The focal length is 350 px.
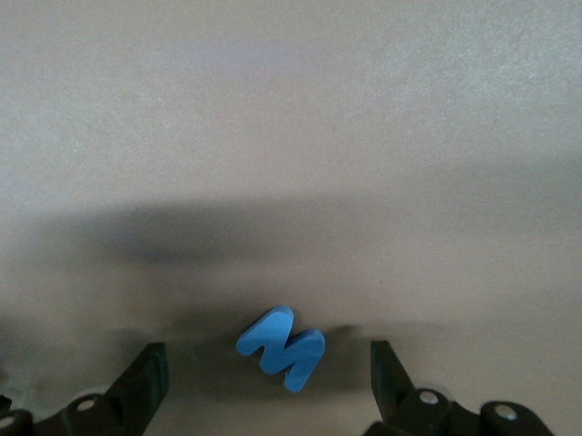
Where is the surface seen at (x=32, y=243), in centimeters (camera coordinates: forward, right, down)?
(17.9, -13.4, 1.3)

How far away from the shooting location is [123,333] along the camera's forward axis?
18.2 cm

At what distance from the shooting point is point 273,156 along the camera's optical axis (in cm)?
15.7

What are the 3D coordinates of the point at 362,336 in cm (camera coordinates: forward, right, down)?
(16.7, 3.3, 5.6)

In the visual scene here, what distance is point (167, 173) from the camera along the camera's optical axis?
164 millimetres

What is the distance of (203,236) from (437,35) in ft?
0.435

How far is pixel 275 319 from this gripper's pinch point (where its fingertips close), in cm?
1.5

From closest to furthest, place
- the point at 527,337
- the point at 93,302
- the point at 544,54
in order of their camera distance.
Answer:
the point at 544,54 < the point at 527,337 < the point at 93,302

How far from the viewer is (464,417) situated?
10.2cm

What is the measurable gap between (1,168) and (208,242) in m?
0.111

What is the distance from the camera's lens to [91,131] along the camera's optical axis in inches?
6.48

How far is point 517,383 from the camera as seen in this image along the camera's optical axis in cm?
16.1

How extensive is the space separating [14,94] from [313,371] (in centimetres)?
19.6

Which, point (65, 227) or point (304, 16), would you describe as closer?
point (304, 16)

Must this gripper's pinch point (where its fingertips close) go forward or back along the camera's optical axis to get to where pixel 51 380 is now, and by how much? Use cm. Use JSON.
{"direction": "forward", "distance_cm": 2.9}

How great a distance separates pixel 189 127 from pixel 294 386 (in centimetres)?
13.0

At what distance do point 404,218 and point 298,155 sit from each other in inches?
2.12

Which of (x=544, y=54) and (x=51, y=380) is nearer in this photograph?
(x=544, y=54)

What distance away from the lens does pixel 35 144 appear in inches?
6.65

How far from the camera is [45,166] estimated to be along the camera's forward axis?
17.1 centimetres

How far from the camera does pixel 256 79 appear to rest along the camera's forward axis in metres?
0.151

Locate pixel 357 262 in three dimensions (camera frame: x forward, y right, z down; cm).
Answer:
(16.1, 2.9, 1.9)

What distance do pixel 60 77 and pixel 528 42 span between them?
0.202 metres

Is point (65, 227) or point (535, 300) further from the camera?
point (65, 227)

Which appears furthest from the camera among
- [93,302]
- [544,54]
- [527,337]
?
[93,302]

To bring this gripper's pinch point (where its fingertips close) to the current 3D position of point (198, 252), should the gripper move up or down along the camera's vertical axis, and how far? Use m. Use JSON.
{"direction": "up", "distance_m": 0.044}

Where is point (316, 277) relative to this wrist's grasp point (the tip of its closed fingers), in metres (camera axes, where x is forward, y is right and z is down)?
(0.000, 0.021, -0.033)
